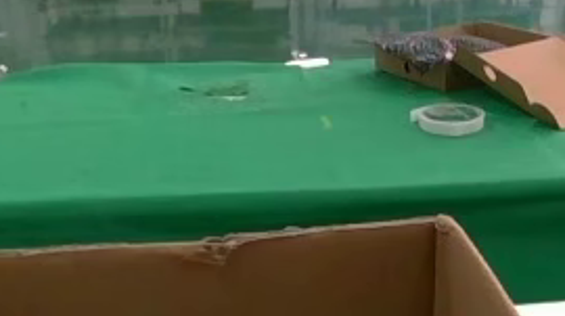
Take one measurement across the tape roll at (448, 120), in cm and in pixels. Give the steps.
True size ≈ 9.4 cm
Opposite edges: (411, 120), (484, 120)
Apparent size = 484 - 411 = 73 px
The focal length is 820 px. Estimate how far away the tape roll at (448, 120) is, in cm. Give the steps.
Distance = focal length × true size / apparent size = 820 × 9.4 / 73 = 105.6 cm
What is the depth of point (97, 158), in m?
0.995
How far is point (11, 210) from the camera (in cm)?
86.3
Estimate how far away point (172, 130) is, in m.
1.087
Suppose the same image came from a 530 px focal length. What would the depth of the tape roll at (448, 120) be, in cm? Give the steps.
Distance = focal length × true size / apparent size = 530 × 9.4 / 73 = 68.2 cm
